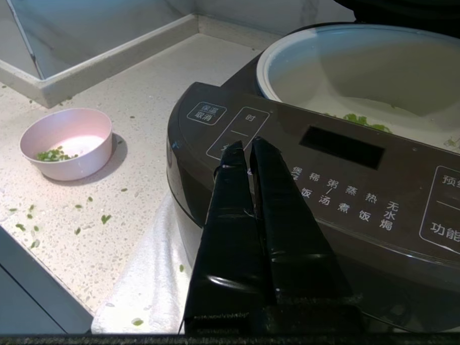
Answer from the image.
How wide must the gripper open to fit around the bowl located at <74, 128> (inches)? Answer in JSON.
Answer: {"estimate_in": 4.7}
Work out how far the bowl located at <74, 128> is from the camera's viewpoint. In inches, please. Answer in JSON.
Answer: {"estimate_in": 19.2}
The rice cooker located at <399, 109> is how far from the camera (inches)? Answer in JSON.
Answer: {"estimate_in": 15.9}
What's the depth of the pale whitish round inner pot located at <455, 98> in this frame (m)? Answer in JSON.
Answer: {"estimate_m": 0.353}
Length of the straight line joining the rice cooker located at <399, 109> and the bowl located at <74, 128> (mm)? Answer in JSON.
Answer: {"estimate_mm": 453}
